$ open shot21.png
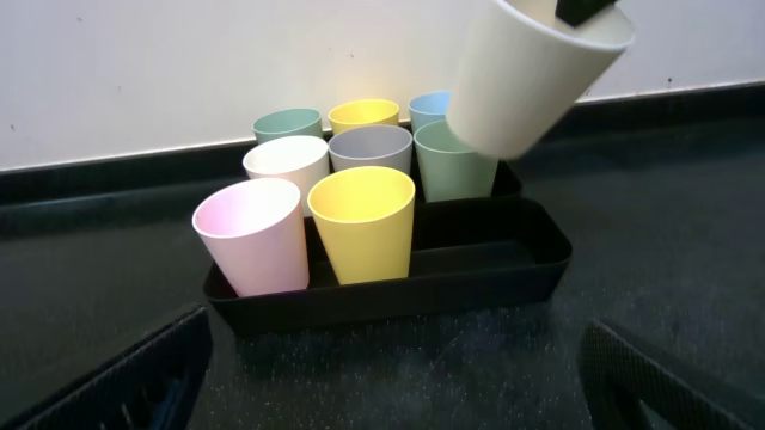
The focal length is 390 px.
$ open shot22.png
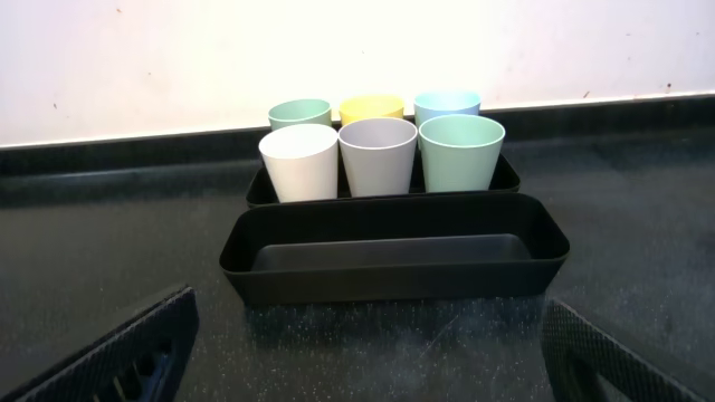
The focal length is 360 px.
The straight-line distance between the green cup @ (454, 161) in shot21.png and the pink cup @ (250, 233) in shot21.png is 17.2 cm.
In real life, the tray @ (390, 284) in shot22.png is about 26.8 cm long.
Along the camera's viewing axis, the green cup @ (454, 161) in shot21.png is 32.0 cm out.
